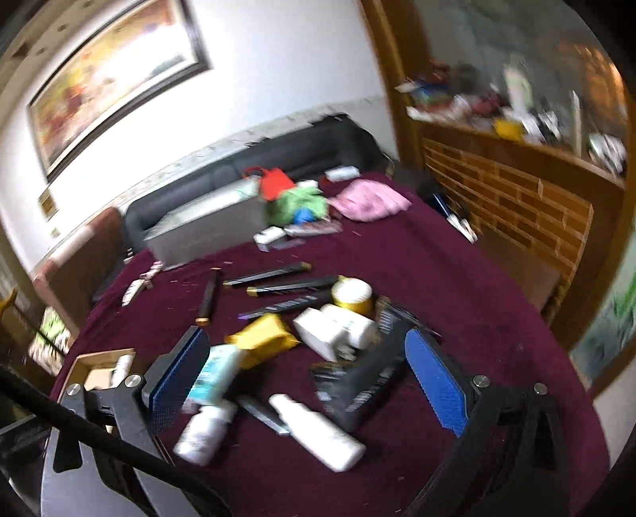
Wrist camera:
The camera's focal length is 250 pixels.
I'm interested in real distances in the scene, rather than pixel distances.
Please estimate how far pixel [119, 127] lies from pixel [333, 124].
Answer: 1.59 m
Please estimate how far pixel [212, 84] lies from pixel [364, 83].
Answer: 1.06 m
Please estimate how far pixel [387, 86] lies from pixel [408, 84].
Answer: 0.44 m
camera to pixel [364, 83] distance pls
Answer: 1.37 m
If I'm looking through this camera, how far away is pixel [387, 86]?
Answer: 1.19 m
